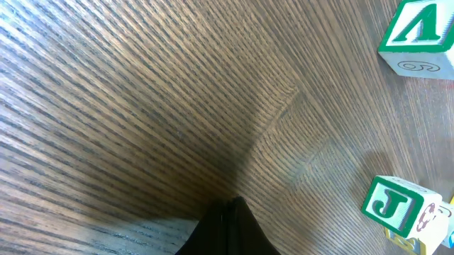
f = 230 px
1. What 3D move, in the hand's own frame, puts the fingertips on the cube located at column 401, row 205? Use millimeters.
right 109; down 34; forward 37
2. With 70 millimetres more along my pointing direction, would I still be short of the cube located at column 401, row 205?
No
